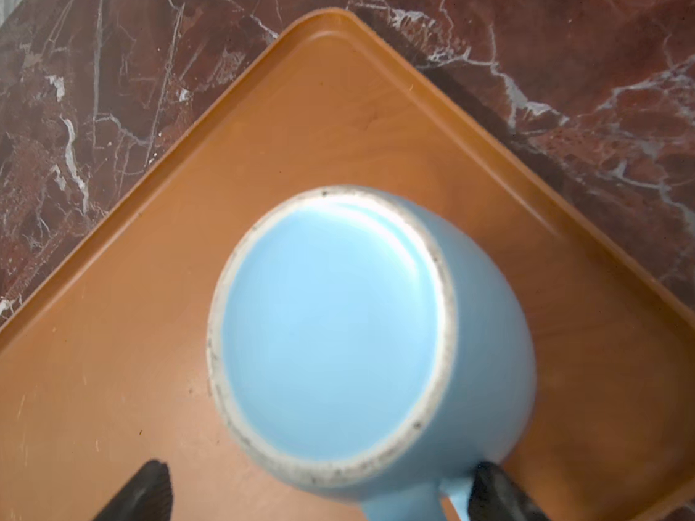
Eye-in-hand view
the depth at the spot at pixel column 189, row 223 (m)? 0.255 meters
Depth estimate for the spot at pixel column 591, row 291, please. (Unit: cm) 16.3 centimeters
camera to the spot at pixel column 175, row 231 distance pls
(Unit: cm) 25.7 centimeters
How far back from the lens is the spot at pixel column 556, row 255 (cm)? 17.1 centimeters
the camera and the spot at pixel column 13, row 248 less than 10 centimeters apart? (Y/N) N
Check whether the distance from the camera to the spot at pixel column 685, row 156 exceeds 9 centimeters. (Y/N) Y
